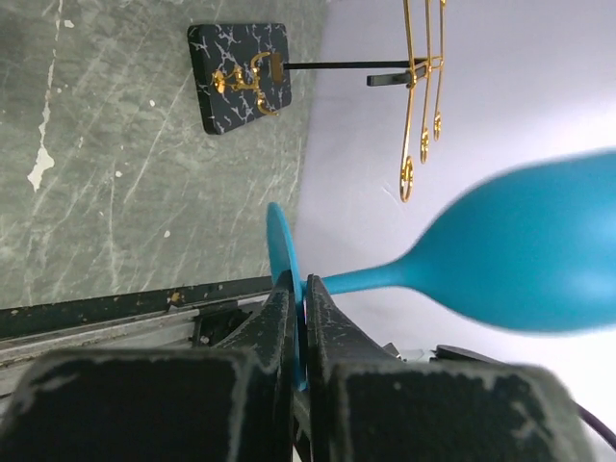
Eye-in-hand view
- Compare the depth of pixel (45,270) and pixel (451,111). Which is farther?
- Pixel (451,111)
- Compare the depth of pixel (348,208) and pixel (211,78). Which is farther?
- Pixel (348,208)
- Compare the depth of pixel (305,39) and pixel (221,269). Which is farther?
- Pixel (305,39)
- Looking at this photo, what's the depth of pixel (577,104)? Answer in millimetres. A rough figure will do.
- 725 mm
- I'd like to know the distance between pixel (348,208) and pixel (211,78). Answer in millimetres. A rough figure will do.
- 470 mm
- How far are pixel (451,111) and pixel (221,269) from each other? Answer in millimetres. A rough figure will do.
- 590 mm
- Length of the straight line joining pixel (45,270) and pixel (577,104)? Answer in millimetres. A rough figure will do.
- 904 mm
